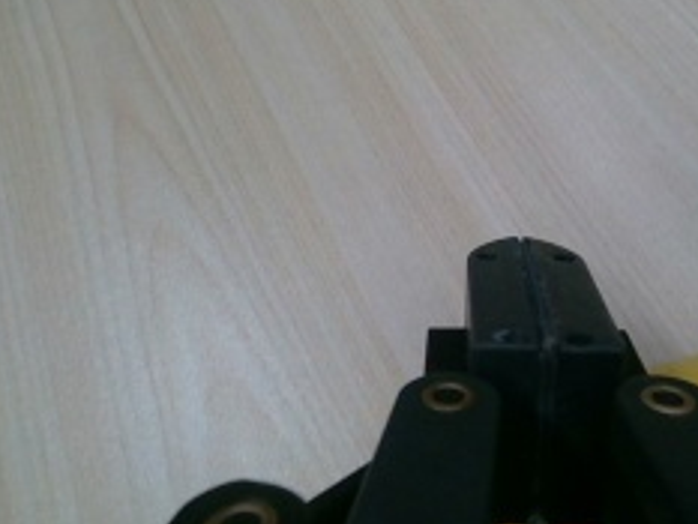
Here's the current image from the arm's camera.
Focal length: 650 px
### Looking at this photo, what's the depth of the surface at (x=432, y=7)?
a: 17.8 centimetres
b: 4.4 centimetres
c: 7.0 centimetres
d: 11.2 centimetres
a

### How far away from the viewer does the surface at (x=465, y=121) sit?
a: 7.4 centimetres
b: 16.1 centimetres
b

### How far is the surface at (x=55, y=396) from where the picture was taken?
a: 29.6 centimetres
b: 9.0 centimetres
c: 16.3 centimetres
c

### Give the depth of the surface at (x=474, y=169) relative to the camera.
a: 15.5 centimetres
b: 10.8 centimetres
a

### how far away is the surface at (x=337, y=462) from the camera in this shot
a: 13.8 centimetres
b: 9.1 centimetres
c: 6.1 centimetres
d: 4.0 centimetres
a

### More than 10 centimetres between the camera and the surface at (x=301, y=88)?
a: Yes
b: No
a

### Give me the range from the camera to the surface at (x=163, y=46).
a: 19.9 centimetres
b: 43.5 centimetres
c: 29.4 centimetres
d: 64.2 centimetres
a

